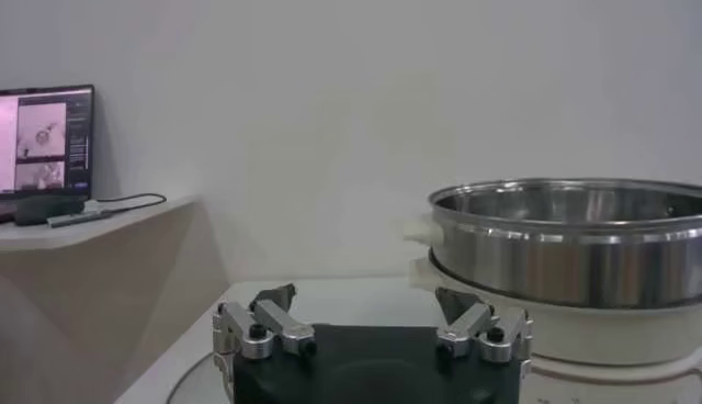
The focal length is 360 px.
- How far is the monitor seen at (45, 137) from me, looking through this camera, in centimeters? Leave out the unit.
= 78.8
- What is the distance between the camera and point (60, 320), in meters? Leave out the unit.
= 0.900
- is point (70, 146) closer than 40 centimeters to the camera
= no
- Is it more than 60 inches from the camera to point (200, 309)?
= no
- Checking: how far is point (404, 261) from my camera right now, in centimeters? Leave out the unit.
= 78.3
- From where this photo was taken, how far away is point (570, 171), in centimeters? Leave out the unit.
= 70.7
